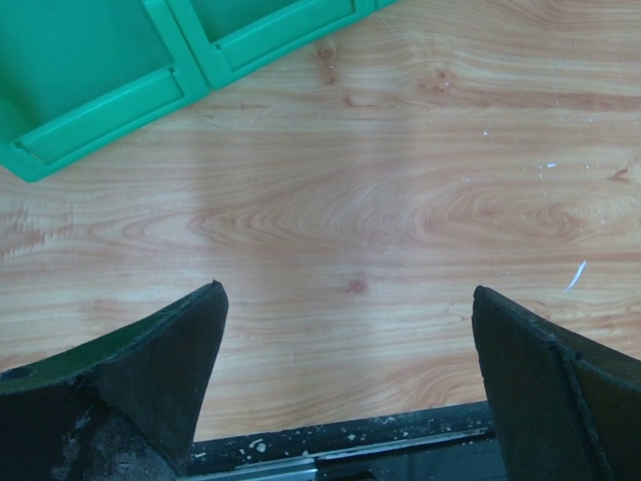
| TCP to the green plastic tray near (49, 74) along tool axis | 17.2 centimeters |
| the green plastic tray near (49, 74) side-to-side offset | left: 18.9 centimeters |
